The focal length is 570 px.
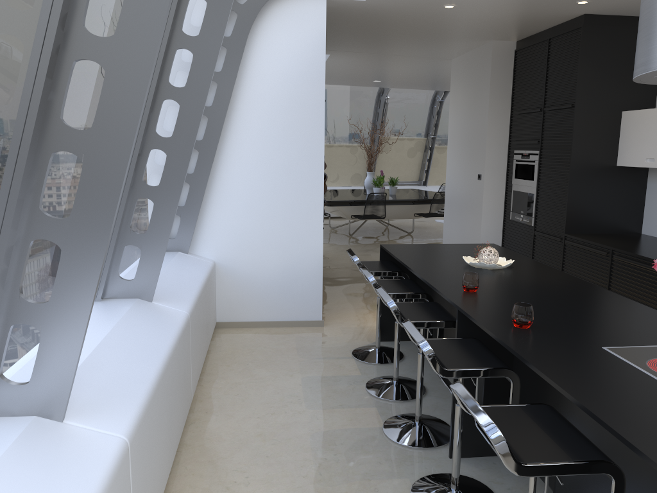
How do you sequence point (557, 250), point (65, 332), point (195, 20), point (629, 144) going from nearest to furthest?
point (65, 332)
point (195, 20)
point (629, 144)
point (557, 250)

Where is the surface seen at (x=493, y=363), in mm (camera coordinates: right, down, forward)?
(716, 508, 2467)

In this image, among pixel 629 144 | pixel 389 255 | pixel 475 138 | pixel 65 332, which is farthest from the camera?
pixel 475 138

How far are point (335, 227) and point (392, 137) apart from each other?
332 cm

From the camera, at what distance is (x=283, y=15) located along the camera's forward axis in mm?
4837

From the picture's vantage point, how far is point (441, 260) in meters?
4.15

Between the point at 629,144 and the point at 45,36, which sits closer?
the point at 45,36

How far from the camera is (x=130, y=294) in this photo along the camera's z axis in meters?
3.45

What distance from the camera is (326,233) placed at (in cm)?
1105

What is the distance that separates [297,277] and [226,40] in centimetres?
214

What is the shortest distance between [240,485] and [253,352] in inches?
72.8

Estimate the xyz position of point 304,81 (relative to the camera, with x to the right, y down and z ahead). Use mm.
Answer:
(-209, -1437, 4947)

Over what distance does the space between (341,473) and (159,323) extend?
127 cm

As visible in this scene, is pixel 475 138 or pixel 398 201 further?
pixel 398 201

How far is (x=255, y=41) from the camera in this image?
485 cm

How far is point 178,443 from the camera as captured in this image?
10.0ft

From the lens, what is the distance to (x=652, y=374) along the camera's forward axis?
2071 mm

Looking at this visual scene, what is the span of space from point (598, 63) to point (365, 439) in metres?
4.19

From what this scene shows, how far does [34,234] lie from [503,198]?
5.96 metres

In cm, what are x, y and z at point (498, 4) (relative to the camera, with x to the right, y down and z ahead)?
(147, -210, 494)

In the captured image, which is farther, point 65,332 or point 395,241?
point 395,241

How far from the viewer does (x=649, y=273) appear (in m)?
4.39

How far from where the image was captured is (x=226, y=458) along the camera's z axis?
3.06 m
